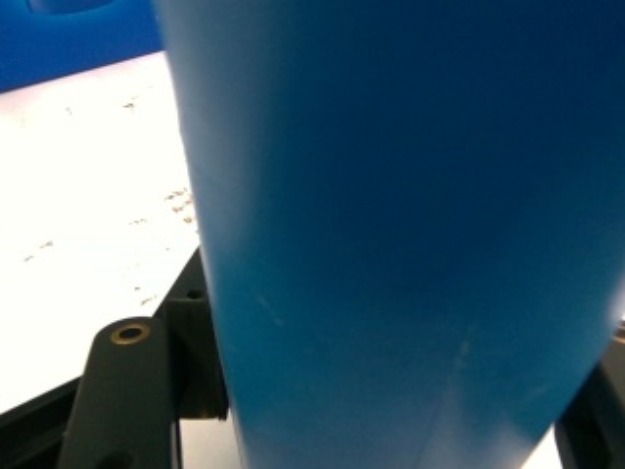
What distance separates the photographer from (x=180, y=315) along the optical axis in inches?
3.15

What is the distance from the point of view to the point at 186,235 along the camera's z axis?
0.216 metres

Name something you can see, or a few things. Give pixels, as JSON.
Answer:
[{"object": "bottle", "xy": [420, 196]}]

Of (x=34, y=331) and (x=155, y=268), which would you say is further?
(x=155, y=268)

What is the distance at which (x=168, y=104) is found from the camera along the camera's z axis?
1.038ft

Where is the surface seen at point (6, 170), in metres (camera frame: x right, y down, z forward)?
(-0.182, -0.038, 0.248)

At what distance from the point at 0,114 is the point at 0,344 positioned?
0.208 metres

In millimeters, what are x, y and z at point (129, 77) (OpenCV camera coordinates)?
(-151, -130, 346)

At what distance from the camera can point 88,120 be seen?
294 millimetres

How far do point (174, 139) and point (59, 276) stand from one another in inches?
4.85

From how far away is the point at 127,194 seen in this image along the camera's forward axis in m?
0.237

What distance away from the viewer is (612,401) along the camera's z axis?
61 mm

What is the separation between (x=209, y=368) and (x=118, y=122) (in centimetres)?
26.5

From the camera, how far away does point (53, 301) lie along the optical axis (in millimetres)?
182

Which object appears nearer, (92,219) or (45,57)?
(92,219)

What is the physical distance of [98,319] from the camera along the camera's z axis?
6.98 inches

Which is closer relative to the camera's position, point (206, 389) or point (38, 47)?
point (206, 389)

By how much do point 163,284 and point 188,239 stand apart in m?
0.030
